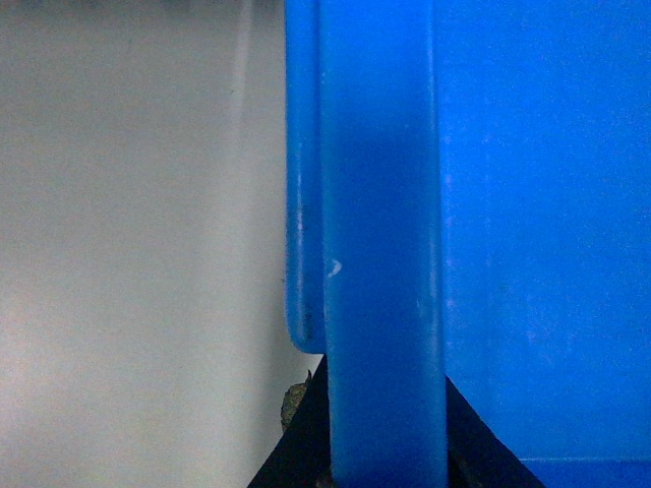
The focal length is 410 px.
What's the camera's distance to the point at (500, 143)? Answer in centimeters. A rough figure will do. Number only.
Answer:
21
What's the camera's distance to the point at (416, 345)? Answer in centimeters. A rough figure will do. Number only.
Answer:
6
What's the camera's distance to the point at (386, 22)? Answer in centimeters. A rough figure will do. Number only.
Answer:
6
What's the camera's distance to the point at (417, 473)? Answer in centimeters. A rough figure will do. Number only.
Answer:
6
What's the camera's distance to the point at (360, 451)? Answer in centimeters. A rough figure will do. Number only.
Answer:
6
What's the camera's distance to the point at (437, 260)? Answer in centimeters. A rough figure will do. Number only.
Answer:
6
